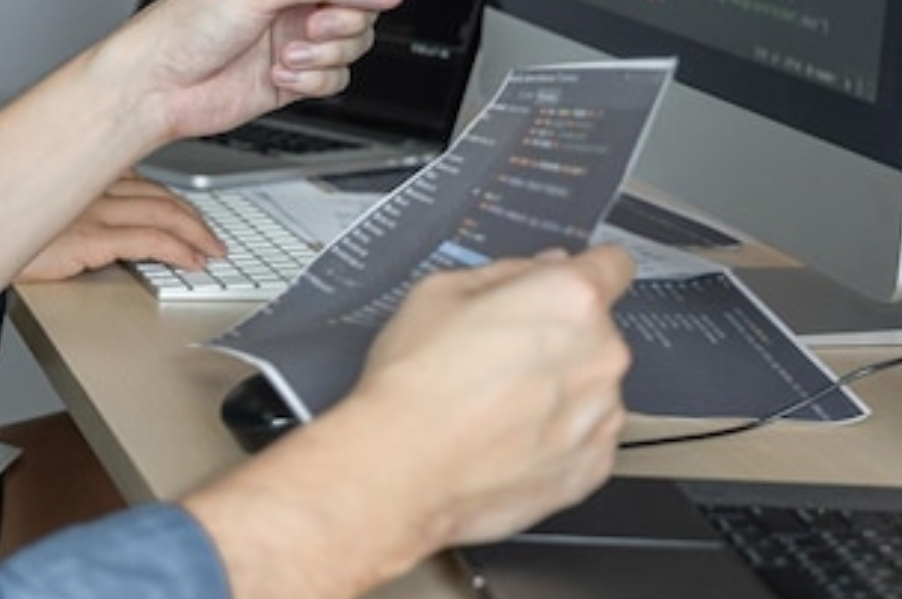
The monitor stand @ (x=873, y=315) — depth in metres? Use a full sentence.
Measured from the camera, the monitor stand @ (x=873, y=315) is 1.61 metres away.

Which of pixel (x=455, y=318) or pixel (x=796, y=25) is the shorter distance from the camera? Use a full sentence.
Comparing pixel (x=455, y=318) and pixel (x=796, y=25), the smaller distance from the camera belongs to pixel (x=455, y=318).

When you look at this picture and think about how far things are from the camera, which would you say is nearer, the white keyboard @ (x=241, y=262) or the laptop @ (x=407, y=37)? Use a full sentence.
In the comparison between the white keyboard @ (x=241, y=262) and the laptop @ (x=407, y=37), the closer to the camera is the white keyboard.

